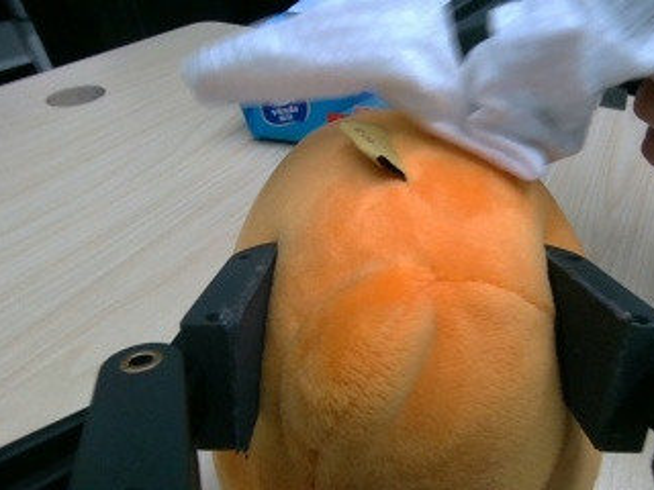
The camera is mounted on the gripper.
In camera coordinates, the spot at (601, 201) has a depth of 10.5 in.
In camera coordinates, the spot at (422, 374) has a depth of 2.7 in.
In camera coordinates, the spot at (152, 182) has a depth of 12.0 in.
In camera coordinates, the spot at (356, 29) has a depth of 3.4 in.
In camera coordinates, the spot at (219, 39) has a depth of 21.4 in.
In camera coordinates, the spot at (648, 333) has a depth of 2.5 in.
